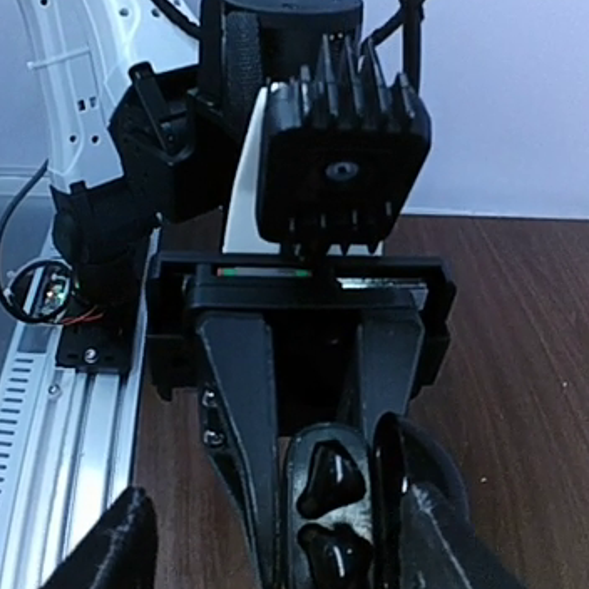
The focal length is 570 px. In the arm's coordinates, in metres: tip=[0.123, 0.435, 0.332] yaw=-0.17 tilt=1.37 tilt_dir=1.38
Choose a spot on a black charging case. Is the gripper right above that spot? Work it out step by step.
Black charging case: at (355, 519)
Spot straight below the gripper: (263, 578)
Error right in the image ≈ 0.019 m
Error up in the image ≈ 0.008 m
Image right, in the arm's axes = (cos(yaw), sin(yaw)) = (cos(-0.17), sin(-0.17)) = (0.986, -0.169)
Image up, in the arm's axes = (-sin(yaw), cos(yaw)) = (0.169, 0.986)
Move = error right × image right + error up × image up = 0.019 × (0.986, -0.169) + 0.008 × (0.169, 0.986) = (0.020, 0.005) m
Target = tip + move = (0.123, 0.435) + (0.020, 0.005) = (0.143, 0.440) m
Length of the move = √(0.020² + 0.005²) = 0.021 m
Lined up (within 0.02 m)? 0.021 ≥ 0.02, so no
